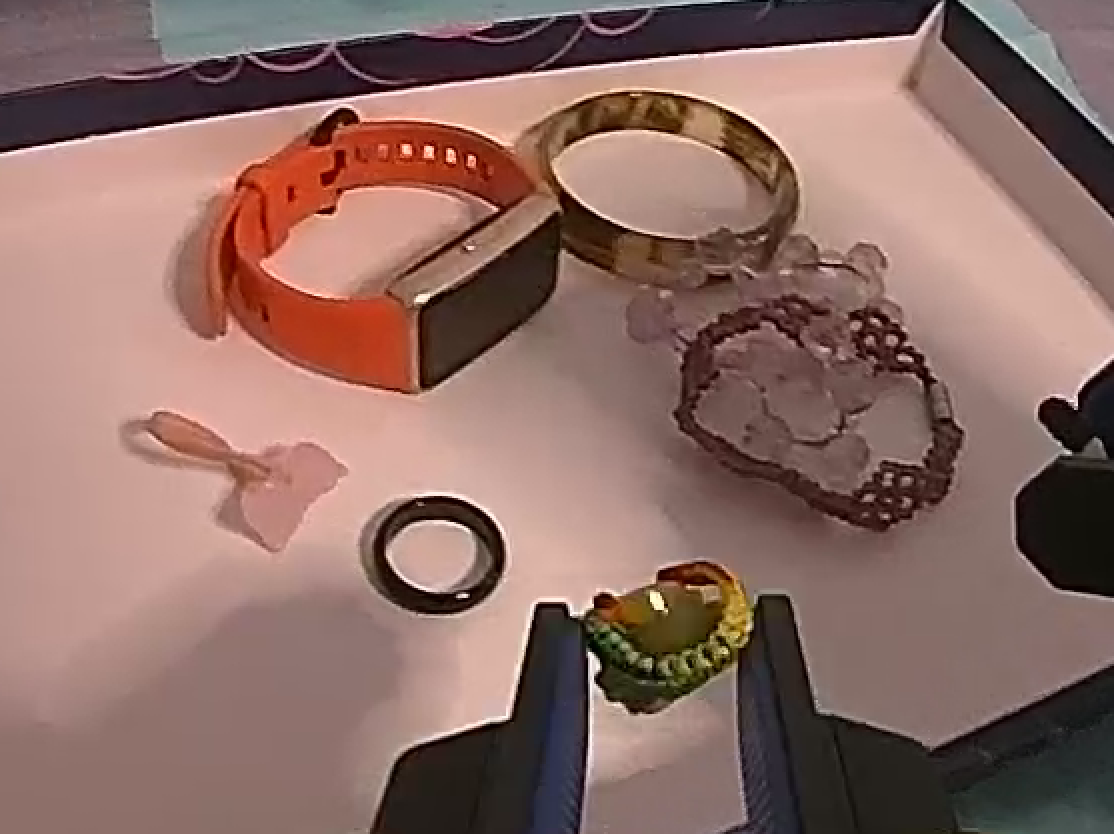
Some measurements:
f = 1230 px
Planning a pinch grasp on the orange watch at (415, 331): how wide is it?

About 6.7 centimetres

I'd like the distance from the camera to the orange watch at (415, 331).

About 21.6 centimetres

